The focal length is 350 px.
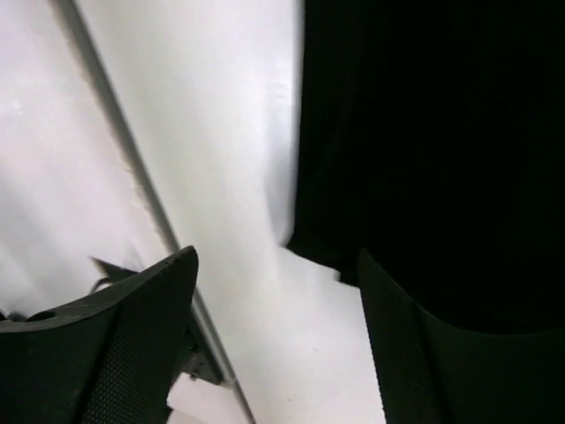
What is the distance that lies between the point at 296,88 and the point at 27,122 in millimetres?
232

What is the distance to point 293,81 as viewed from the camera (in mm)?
170

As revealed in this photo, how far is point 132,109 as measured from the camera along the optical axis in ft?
0.741

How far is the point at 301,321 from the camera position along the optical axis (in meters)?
0.300

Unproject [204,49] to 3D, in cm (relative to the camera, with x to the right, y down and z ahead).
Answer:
(-4.5, -8.3, 17.9)

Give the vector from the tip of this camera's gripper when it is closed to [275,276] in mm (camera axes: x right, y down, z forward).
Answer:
(-6, 33, 124)

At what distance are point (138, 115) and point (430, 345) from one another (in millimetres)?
221

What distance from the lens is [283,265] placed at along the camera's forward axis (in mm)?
262

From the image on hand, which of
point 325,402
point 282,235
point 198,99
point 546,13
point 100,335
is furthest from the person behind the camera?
point 325,402

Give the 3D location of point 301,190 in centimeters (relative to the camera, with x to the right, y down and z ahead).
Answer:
(0.6, -1.1, 19.6)

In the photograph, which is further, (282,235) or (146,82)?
(282,235)

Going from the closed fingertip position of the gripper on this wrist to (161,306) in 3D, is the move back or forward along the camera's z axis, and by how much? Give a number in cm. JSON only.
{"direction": "back", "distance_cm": 4.1}

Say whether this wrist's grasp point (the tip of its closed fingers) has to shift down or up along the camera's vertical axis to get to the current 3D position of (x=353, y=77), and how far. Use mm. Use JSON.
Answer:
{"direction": "up", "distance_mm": 76}

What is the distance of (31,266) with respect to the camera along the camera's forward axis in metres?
0.485

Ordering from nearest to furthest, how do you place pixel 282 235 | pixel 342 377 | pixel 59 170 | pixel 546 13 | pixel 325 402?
pixel 546 13 < pixel 282 235 < pixel 59 170 < pixel 342 377 < pixel 325 402

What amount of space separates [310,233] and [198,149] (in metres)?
0.091

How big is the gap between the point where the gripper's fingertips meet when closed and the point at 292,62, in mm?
91

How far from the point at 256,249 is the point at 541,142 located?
0.187m

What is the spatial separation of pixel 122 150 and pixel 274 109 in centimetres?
12.9

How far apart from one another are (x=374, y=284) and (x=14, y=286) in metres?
0.693

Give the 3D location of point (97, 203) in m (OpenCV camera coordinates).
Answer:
(-0.170, -0.005, 0.304)

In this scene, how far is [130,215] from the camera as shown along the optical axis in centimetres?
29.3

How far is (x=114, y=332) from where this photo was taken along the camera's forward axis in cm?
8.0

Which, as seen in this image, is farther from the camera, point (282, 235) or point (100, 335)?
point (282, 235)

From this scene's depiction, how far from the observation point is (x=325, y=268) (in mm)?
245

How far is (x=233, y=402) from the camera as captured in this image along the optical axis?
1.576ft
